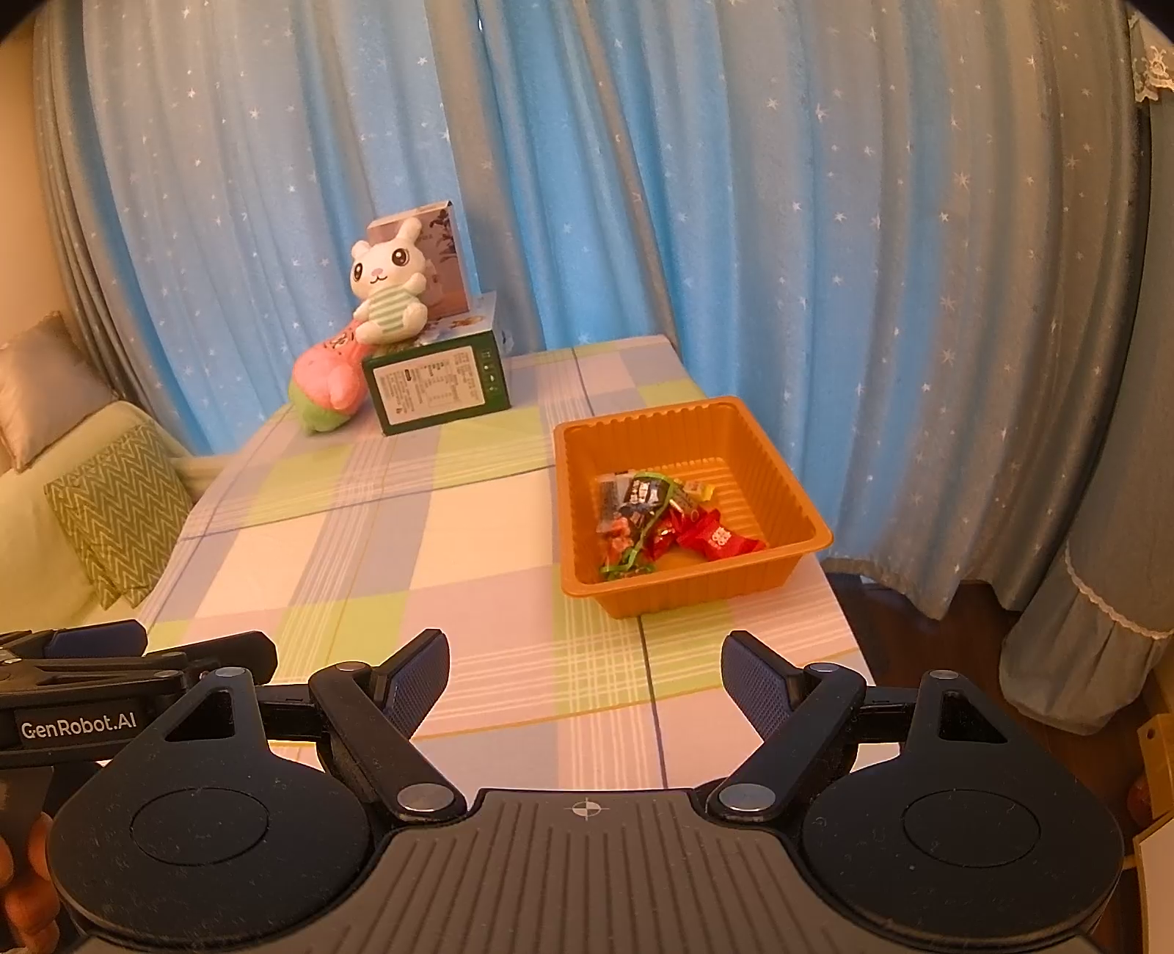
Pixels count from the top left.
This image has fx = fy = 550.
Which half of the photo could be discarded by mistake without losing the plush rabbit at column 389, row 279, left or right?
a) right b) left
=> a) right
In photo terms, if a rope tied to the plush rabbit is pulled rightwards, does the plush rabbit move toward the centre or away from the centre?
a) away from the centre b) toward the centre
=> b) toward the centre
